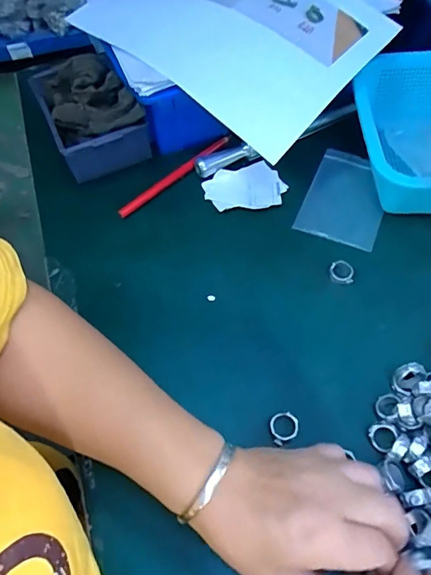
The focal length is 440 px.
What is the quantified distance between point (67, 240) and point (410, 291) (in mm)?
339

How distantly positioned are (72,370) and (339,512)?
184 mm

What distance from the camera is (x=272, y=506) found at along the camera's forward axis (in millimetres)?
253

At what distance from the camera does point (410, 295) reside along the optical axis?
15.68 inches

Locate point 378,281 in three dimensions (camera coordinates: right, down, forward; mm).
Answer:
(151, -6, 405)

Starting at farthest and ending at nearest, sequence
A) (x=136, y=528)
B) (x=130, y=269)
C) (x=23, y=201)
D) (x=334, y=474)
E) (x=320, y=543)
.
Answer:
(x=23, y=201) → (x=130, y=269) → (x=136, y=528) → (x=334, y=474) → (x=320, y=543)

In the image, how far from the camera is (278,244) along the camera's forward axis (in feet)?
1.41

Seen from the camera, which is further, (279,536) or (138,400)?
(138,400)

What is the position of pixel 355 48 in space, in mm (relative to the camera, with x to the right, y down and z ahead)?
(137, -233, 428)

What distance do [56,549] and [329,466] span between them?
16.7 cm

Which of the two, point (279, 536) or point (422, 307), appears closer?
point (279, 536)

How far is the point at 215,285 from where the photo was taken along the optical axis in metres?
0.41

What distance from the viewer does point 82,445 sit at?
28.9 centimetres

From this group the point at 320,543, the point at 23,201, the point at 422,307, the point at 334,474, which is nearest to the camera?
the point at 320,543

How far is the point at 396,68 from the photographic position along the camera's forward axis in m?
0.45

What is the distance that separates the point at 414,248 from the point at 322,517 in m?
0.27

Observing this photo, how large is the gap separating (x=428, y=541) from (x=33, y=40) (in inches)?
104.15

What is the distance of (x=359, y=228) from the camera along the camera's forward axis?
0.43 meters

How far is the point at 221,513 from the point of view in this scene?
0.836 ft

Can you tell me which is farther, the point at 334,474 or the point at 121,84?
the point at 121,84

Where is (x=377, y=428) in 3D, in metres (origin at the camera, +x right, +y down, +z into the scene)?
(0.120, 0.104, 0.324)

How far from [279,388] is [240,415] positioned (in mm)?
38

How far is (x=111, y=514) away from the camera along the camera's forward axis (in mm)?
313
